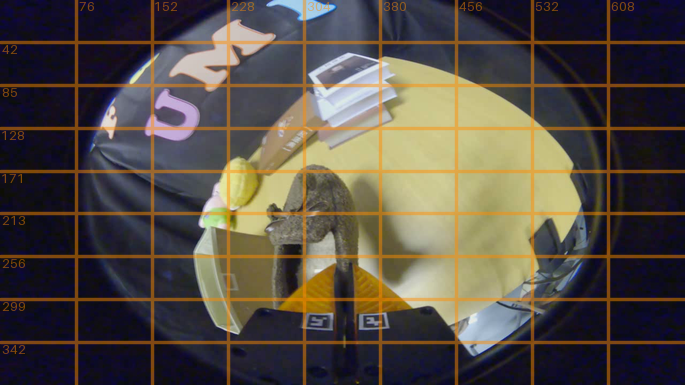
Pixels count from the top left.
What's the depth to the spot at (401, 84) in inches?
14.8
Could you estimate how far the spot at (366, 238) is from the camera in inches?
11.8
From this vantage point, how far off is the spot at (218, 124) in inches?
23.0
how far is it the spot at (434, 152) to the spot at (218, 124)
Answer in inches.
34.6
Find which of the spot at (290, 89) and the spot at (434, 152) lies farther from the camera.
spot at (290, 89)
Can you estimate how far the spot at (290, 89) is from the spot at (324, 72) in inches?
11.7
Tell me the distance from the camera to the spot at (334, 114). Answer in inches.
13.5
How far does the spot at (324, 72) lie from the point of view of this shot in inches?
15.4
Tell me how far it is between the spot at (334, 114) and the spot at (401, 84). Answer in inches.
9.5
